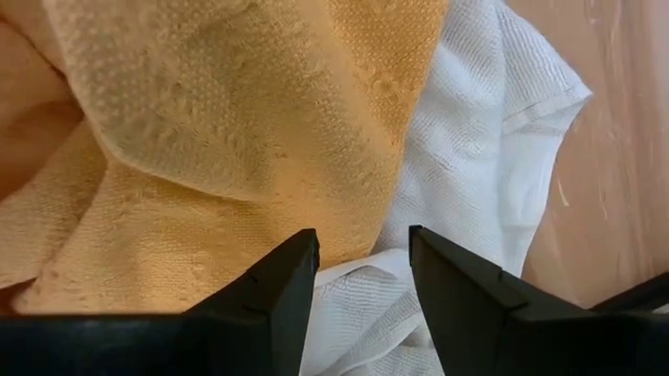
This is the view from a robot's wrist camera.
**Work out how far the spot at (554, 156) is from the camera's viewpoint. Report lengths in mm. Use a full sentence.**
Measured from the camera, the spot at (554, 156) is 191 millimetres away.

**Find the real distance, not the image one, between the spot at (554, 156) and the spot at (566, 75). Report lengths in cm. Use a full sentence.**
The segment joining the spot at (554, 156) and the spot at (566, 75) has a length of 4.9 centimetres.

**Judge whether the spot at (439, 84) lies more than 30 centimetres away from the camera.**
no

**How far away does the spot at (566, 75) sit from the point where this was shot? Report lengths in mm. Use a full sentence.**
Measured from the camera, the spot at (566, 75) is 160 millimetres away.

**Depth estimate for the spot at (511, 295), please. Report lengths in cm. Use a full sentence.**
In this image, the depth of the spot at (511, 295) is roughly 6.2 centimetres.

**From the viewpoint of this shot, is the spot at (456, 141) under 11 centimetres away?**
no

